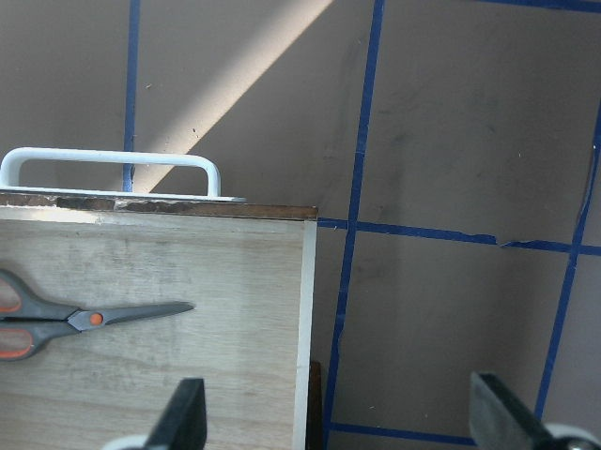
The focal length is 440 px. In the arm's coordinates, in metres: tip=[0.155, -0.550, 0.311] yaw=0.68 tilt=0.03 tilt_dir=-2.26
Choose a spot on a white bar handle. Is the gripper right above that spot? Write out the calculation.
White bar handle: at (11, 164)
Going straight down, the gripper lands at: (324, 248)
Gap right in the picture ≈ -0.234 m
Gap up in the picture ≈ 0.090 m
Picture right, in the arm's axes = (cos(yaw), sin(yaw)) = (cos(0.68), sin(0.68)) = (0.778, 0.629)
Picture up, in the arm's axes = (-sin(yaw), cos(yaw)) = (-0.629, 0.778)
Move = gap right · picture right + gap up · picture up = -0.234 · (0.778, 0.629) + 0.090 · (-0.629, 0.778) = (-0.239, -0.077) m
Goal = tip + move = (0.155, -0.550) + (-0.239, -0.077) = (-0.084, -0.627) m
Length of the move = √((-0.239)² + (-0.077)²) = 0.251 m
Lined up (within 0.02 m)? 0.251 ≥ 0.02, so no
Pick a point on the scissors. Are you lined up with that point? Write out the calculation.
Scissors: at (32, 321)
Going straight down, the gripper lands at: (324, 248)
Gap right in the picture ≈ -0.244 m
Gap up in the picture ≈ -0.037 m
Picture right, in the arm's axes = (cos(yaw), sin(yaw)) = (cos(0.68), sin(0.68)) = (0.778, 0.629)
Picture up, in the arm's axes = (-sin(yaw), cos(yaw)) = (-0.629, 0.778)
Move = gap right · picture right + gap up · picture up = -0.244 · (0.778, 0.629) + (-0.037) · (-0.629, 0.778) = (-0.167, -0.182) m
Goal = tip + move = (0.155, -0.550) + (-0.167, -0.182) = (-0.012, -0.732) m
Length of the move = √((-0.167)² + (-0.182)²) = 0.247 m
Lined up (within 0.02 m)? 0.247 ≥ 0.02, so no
